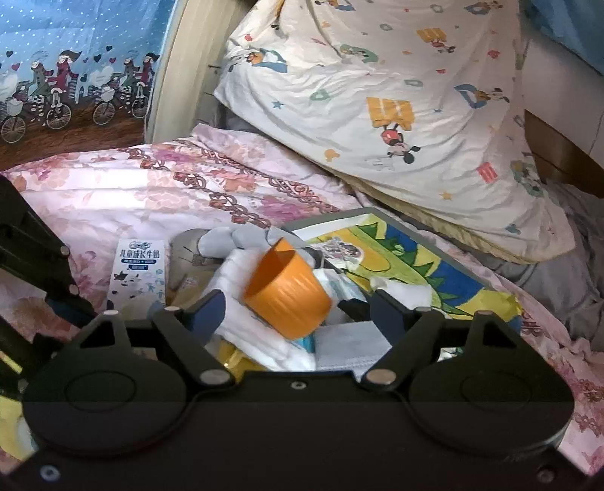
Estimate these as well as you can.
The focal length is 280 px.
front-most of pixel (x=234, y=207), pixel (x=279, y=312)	pixel (x=279, y=312)
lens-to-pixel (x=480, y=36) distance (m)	0.664
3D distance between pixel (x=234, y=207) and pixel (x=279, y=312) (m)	0.318
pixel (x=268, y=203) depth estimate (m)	0.497
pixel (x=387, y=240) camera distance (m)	0.523
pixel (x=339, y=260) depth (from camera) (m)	0.385
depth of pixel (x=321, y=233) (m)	0.461
